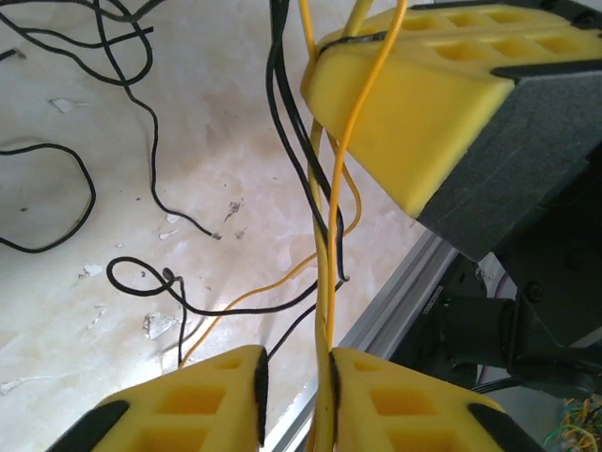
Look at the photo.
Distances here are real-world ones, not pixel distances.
The distance separating pixel [204, 199] and pixel [562, 140] is roughly eighteen centimetres.
Pixel [401, 54] appears at a camera distance of eight centimetres.
When pixel [204, 199] and pixel [387, 358] are compared by distance to the camera, the closer is pixel [204, 199].
Between pixel [597, 155] and pixel [18, 353], the one closer to the camera is pixel [597, 155].
From the viewpoint of this photo, pixel [232, 400] is seven centimetres away.
